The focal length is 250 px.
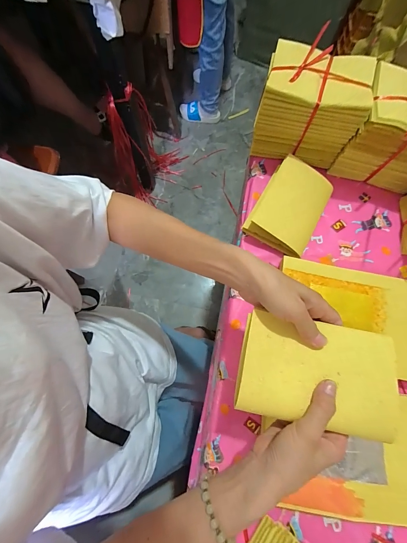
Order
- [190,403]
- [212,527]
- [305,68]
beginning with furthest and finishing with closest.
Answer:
1. [190,403]
2. [305,68]
3. [212,527]

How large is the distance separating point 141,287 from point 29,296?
0.935 m

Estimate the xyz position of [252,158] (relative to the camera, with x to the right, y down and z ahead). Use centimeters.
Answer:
(10.0, -23.0, 51.4)

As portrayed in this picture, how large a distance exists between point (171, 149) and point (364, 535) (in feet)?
5.007

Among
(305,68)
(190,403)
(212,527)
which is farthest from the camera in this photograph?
(190,403)

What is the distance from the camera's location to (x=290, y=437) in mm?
250

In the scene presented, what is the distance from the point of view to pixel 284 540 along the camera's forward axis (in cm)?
29.9

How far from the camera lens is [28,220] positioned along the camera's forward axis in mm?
240

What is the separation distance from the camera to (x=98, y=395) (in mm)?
392

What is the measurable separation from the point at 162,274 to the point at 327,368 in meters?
1.021

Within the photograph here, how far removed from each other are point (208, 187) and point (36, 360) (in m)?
1.235

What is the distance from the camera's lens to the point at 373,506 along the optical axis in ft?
1.098

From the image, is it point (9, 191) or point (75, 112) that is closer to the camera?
point (9, 191)

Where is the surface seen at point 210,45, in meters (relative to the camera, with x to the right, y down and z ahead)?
(0.029, -0.987, 1.100)

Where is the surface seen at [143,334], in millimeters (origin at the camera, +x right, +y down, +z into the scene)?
(-126, 131, 527)

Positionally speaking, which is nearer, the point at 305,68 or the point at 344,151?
the point at 305,68

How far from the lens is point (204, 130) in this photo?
1.419 m

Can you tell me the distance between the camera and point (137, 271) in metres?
1.223

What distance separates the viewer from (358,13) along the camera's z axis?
1171mm

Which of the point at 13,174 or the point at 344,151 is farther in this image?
the point at 344,151

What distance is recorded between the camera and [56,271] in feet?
1.016

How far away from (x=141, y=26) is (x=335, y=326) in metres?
1.226

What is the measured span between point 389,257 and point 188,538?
504mm
